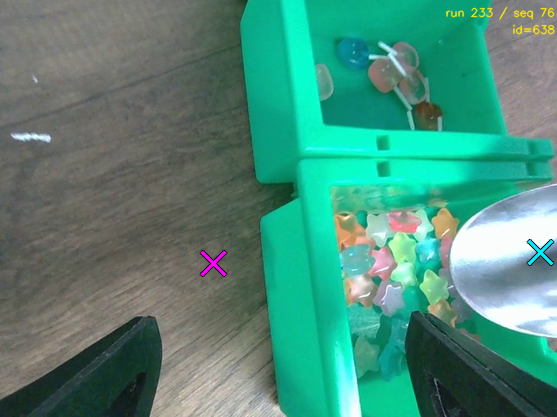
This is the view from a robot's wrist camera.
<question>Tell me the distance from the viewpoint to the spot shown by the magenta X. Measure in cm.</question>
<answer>17.8 cm</answer>
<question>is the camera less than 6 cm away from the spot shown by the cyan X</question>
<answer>nope</answer>
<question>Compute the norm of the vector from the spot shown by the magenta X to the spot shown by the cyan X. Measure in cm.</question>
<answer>14.6 cm</answer>
